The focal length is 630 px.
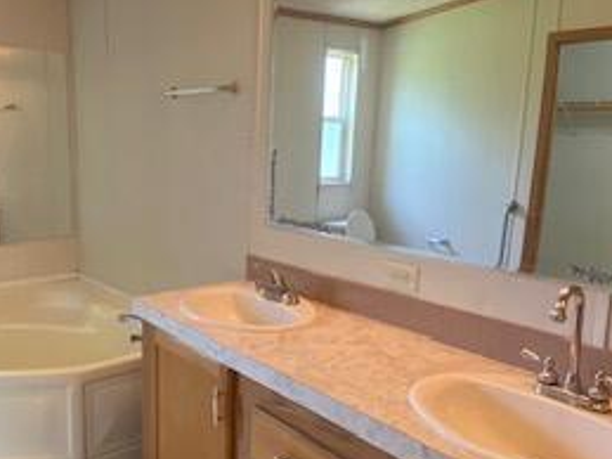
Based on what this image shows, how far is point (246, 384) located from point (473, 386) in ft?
1.85

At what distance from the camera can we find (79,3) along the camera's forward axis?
3.30m

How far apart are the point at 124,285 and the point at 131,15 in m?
1.34

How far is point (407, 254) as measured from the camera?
1877 millimetres

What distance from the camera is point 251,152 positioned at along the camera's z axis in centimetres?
232

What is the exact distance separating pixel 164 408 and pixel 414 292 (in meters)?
0.88

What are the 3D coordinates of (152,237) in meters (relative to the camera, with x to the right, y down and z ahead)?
(-0.76, 0.04, 2.92)

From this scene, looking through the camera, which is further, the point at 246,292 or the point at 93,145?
the point at 93,145

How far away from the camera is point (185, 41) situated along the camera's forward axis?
102 inches

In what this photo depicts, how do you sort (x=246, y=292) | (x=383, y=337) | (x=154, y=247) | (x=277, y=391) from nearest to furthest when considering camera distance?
(x=277, y=391) → (x=383, y=337) → (x=246, y=292) → (x=154, y=247)

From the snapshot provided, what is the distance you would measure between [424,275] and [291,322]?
0.43 metres

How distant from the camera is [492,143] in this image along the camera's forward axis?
5.59ft

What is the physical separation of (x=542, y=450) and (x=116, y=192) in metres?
2.35

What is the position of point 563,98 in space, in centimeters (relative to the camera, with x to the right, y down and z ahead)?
(58, -30, 157)

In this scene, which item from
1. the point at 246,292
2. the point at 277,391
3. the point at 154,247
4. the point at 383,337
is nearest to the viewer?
the point at 277,391

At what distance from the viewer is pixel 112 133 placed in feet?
10.2

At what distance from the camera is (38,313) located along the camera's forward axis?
3280mm

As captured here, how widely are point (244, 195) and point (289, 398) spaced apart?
3.42 ft

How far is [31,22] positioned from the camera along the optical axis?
3269 mm

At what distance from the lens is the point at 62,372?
2274 millimetres

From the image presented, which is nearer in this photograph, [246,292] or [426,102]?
[426,102]

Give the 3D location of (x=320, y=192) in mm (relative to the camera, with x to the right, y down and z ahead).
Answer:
(25, -118, 2107)
